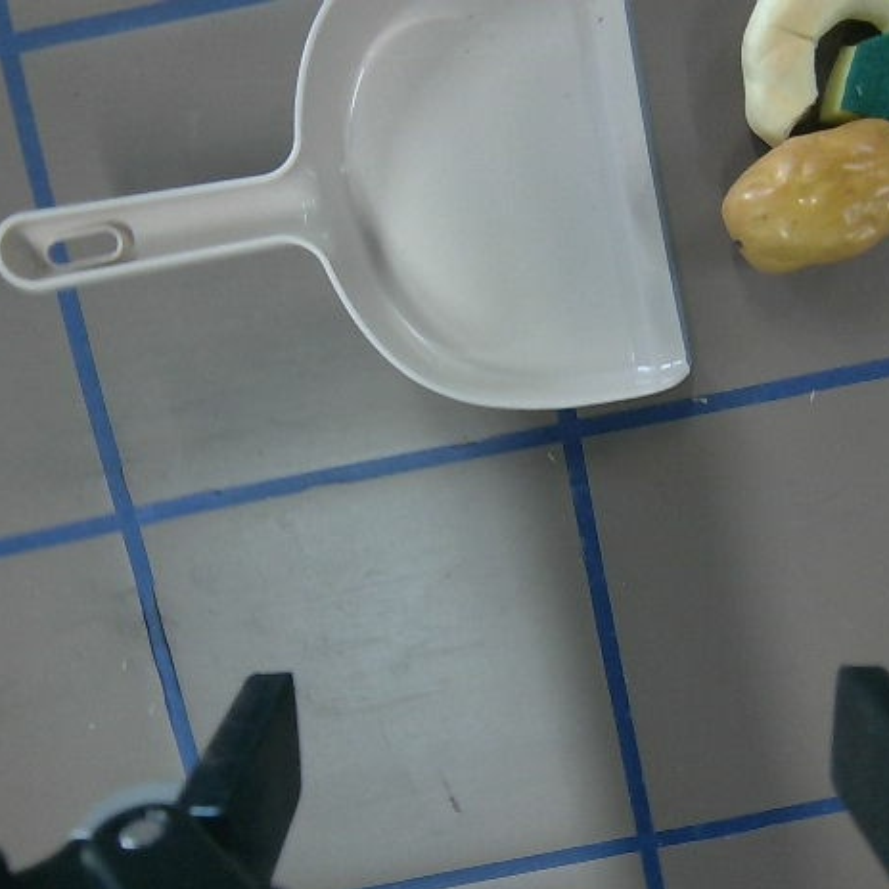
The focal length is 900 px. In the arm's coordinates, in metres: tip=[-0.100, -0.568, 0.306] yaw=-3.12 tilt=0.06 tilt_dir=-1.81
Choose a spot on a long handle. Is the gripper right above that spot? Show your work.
Long handle: at (87, 230)
Spot straight below the gripper: (526, 446)
Offset right in the image ~ -0.182 m
Offset up in the image ~ 0.105 m
Image right, in the arm's axes = (cos(yaw), sin(yaw)) = (cos(-3.12), sin(-3.12)) = (-1.000, -0.022)
Image up, in the arm's axes = (-sin(yaw), cos(yaw)) = (0.022, -1.000)
Move = offset right * image right + offset up * image up = -0.182 * (-1.000, -0.022) + 0.105 * (0.022, -1.000) = (0.184, -0.101) m
Goal = tip + move = (-0.100, -0.568) + (0.184, -0.101) = (0.084, -0.669) m
Length of the move = sqrt(0.184**2 + (-0.101)**2) = 0.210 m
Lined up (within 0.02 m)? 0.210 >= 0.02, so no
